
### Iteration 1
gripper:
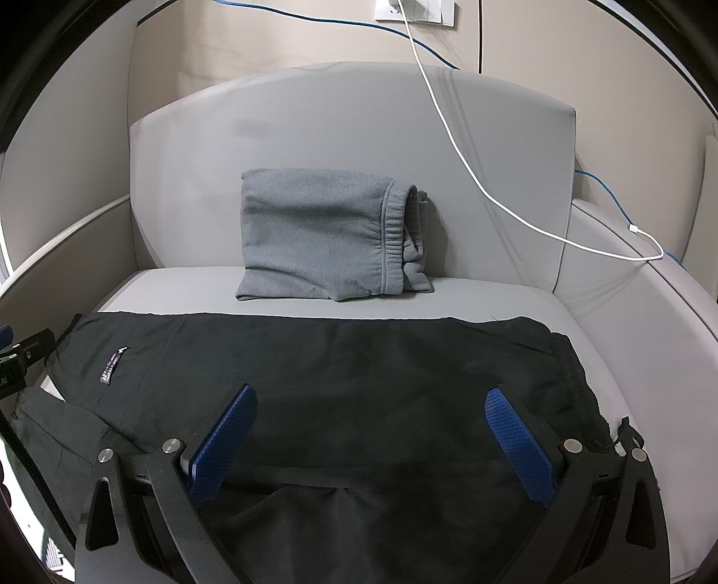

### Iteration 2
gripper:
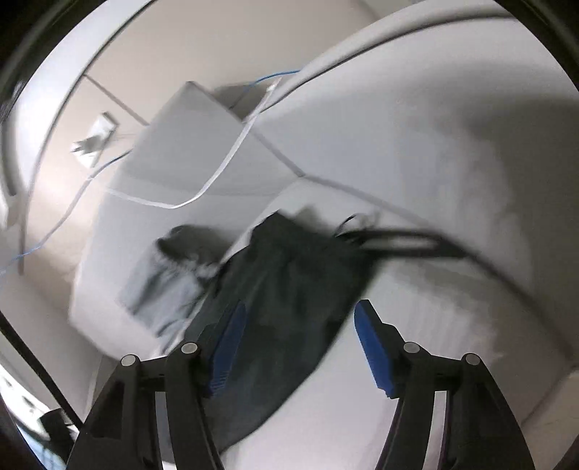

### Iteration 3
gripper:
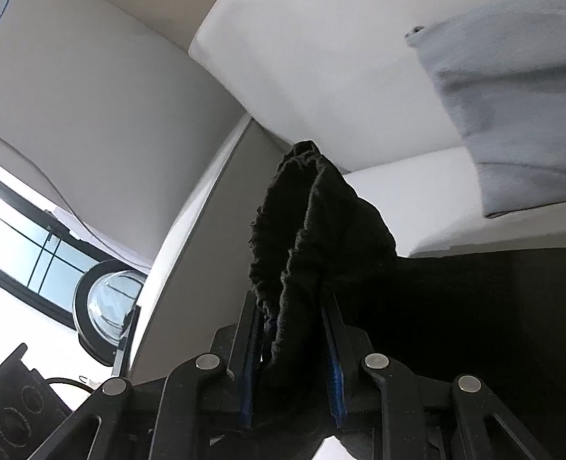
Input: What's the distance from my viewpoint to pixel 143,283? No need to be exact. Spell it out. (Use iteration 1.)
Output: Twenty inches
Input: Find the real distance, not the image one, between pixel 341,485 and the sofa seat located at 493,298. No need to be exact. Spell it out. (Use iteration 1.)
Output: Seventeen inches
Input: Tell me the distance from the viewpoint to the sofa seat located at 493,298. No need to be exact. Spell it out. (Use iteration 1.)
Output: Nineteen inches
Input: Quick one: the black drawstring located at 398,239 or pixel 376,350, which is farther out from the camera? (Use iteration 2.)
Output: The black drawstring located at 398,239
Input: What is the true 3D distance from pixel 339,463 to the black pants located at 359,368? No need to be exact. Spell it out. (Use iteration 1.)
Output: Five inches
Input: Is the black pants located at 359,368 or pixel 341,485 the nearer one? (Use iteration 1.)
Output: Pixel 341,485
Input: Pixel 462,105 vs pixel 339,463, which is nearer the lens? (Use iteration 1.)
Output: Pixel 339,463
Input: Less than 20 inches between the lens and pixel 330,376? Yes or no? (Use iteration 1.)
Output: Yes
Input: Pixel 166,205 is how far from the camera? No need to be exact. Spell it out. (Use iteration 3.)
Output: Twenty-seven inches
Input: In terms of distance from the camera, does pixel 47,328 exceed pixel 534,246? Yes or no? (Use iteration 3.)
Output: Yes
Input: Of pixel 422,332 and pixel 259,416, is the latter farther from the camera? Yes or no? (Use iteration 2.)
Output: Yes
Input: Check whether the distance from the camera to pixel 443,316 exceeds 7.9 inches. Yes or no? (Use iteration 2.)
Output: No
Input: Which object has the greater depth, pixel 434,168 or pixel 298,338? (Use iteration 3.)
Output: Pixel 434,168
